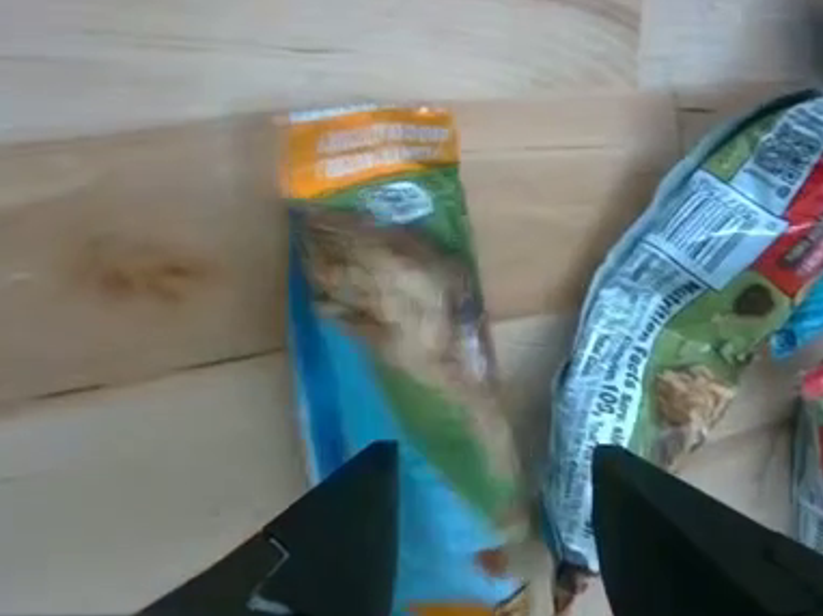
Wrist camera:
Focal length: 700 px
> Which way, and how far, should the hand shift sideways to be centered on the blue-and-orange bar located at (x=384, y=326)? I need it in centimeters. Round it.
Left 2 cm
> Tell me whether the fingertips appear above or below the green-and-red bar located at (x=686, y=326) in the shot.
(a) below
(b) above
a
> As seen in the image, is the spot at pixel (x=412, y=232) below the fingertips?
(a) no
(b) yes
a
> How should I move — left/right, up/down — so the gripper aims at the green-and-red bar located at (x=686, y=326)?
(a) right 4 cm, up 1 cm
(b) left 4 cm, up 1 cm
a
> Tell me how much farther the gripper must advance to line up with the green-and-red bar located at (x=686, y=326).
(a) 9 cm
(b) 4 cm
b
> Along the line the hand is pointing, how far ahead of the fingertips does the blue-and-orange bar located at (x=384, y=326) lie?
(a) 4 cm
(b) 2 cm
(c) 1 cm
c
